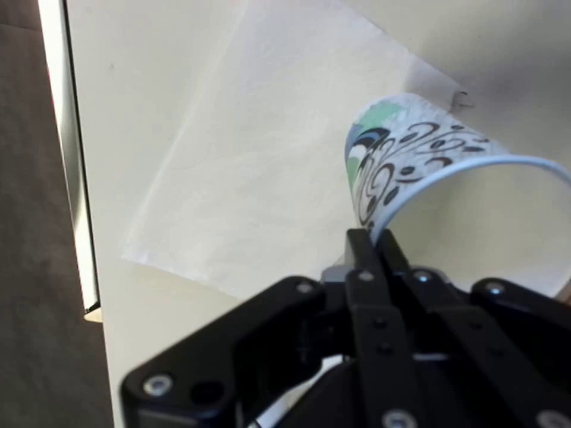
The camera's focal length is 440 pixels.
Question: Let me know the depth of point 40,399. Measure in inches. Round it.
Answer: 86 in

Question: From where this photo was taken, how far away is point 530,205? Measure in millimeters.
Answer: 175 mm

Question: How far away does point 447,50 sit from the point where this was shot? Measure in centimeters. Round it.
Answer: 30 cm

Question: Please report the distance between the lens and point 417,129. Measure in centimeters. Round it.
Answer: 18 cm

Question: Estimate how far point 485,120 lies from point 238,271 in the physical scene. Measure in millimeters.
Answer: 256 mm

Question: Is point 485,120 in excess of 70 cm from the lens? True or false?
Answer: false

